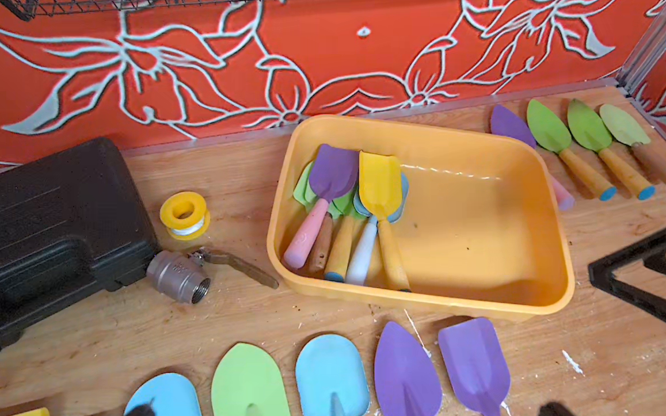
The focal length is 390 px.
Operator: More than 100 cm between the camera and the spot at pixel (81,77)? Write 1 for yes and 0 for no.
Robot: 0
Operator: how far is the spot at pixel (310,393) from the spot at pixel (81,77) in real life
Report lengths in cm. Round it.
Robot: 47
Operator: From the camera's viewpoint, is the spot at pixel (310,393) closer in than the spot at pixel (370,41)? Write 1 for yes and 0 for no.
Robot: 1
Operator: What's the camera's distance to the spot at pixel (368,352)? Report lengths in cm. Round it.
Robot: 45
